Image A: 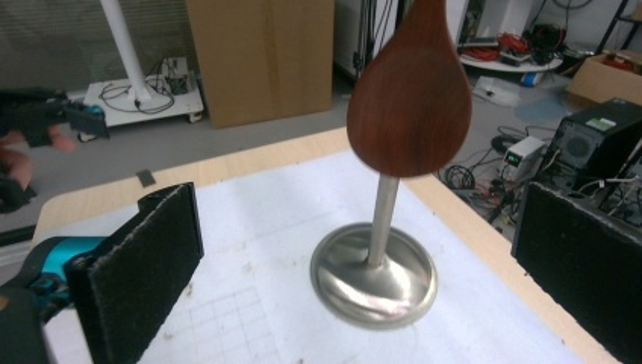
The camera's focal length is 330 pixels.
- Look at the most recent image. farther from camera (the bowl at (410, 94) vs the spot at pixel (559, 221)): The bowl at (410, 94).
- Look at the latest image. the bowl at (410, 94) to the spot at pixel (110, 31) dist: 249 cm.
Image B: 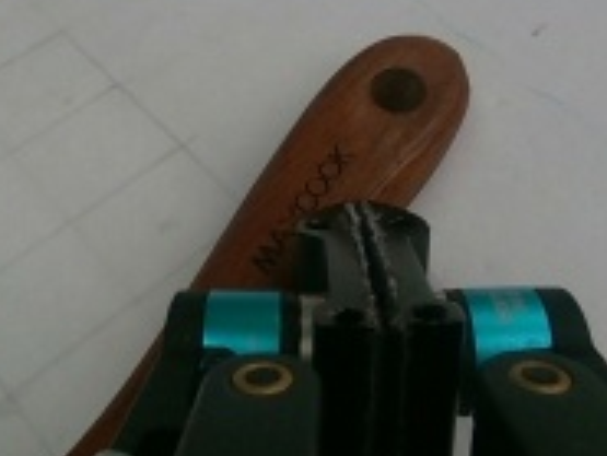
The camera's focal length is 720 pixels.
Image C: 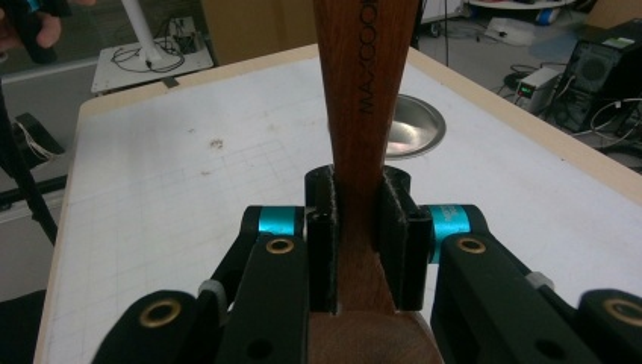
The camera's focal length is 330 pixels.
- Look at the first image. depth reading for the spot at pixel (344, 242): 42 cm.
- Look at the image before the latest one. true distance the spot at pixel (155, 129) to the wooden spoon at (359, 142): 5 cm.
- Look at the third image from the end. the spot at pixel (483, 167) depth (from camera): 165 cm.
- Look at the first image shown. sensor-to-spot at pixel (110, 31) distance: 206 cm.
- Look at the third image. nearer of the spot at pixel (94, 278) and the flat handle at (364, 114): The flat handle at (364, 114).
